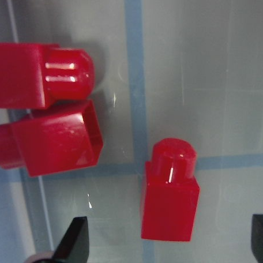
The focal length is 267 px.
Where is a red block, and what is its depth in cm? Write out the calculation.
Position in the image: (169, 199)
Endpoints: (168, 240), (175, 138)
Span in the image = √((175 − 168)² + (240 − 138)²) = 102 px
True span ≈ 6.1 cm
Depth = focal length × true span / span in the image = 267 × 6.1 / 102 = 16.0 cm
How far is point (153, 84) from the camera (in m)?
0.168
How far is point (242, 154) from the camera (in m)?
0.187
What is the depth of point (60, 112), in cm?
13.5
